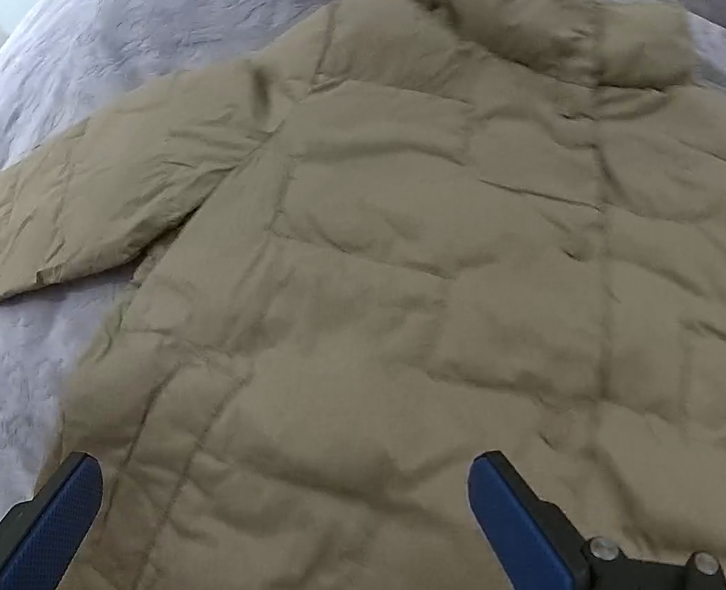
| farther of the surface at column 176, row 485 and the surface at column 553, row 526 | surface at column 176, row 485 |
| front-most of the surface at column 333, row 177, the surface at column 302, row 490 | surface at column 302, row 490 |
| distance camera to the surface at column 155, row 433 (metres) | 0.20 |
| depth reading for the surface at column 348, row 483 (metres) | 0.18 |
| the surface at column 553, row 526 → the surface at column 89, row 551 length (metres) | 0.26 |
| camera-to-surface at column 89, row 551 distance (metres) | 0.19 |
